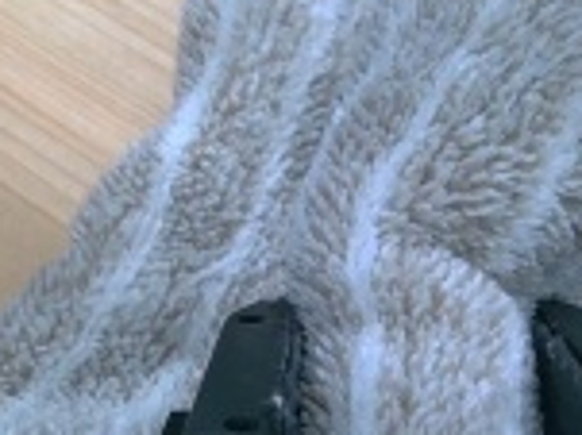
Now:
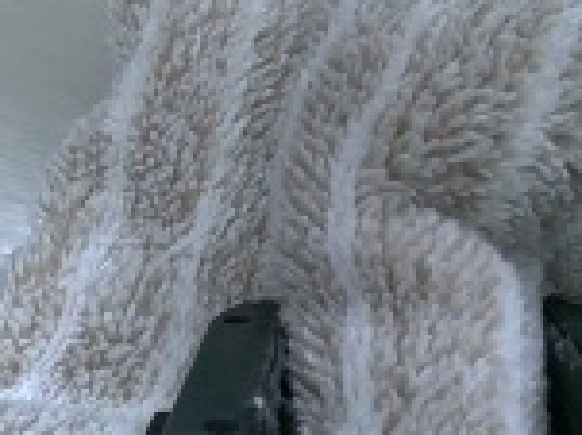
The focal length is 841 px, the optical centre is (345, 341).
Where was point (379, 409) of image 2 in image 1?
moved
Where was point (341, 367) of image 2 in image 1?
moved
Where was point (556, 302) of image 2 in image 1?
moved
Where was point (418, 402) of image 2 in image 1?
moved
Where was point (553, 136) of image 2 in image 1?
moved
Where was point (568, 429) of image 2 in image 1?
on the gripper
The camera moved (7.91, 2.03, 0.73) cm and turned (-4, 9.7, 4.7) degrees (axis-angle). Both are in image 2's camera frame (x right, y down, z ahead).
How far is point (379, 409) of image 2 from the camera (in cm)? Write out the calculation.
Match in image 1: it moved, so can't triangulate
Depth by eye: about 8.3 cm
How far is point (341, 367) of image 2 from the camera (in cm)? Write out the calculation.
Match in image 1: it moved, so can't triangulate
Depth by eye: about 8.6 cm
